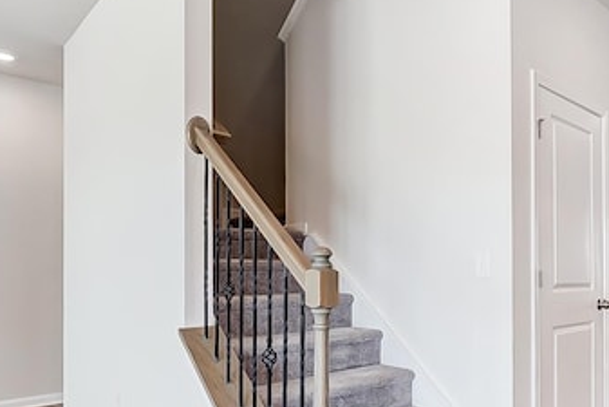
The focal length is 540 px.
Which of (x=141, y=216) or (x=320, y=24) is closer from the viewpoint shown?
(x=141, y=216)

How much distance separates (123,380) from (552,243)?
2353 mm

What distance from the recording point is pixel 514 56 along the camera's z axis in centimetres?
246

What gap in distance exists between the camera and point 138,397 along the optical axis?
2.81 metres

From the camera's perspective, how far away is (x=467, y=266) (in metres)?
2.53

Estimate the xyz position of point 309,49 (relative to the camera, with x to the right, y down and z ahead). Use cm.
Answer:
(7, -102, 387)

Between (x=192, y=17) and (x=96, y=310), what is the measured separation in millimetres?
1777

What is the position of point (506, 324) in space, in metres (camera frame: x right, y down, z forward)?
(0.92, 0.55, 2.29)

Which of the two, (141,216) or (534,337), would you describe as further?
(141,216)

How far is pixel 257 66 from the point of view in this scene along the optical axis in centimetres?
471

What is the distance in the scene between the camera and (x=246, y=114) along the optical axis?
4.74m

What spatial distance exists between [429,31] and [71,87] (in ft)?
7.92

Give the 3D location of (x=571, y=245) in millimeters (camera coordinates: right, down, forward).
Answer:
(1427, 212, 2670)

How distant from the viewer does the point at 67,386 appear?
3836 mm

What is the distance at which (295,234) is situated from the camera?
3722mm

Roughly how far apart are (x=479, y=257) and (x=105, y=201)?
6.93 feet

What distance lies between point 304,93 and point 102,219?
1.52 m

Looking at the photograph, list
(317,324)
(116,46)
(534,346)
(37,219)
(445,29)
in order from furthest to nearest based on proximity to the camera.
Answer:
(37,219) → (116,46) → (445,29) → (534,346) → (317,324)

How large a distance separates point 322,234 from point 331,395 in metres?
1.32

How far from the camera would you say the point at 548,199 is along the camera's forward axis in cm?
255

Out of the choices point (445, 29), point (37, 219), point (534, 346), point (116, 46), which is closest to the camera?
point (534, 346)

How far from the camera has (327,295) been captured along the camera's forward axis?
5.72 feet

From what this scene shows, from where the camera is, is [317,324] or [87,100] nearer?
[317,324]
